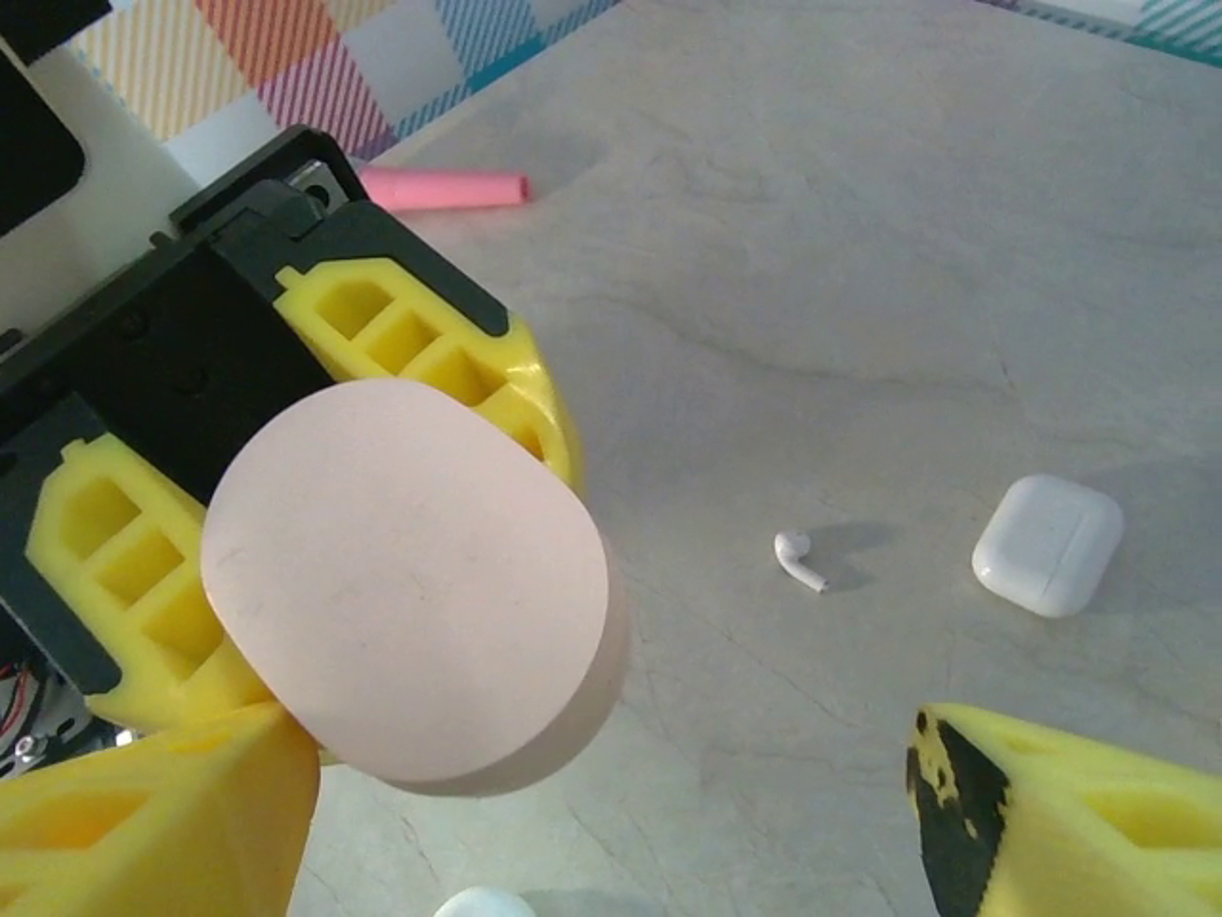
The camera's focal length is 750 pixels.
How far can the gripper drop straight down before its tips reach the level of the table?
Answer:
0.230 metres
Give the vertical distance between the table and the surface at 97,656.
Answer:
0.247 metres
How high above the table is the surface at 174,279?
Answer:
0.256 metres
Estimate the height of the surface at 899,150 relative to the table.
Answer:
0.000 metres
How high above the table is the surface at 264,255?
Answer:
0.256 metres
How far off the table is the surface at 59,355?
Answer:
0.258 metres
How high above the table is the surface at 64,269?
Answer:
0.263 metres
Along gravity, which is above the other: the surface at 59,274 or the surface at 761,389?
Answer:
The surface at 59,274
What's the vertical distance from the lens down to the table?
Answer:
0.324 metres
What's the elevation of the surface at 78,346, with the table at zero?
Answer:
0.257 metres
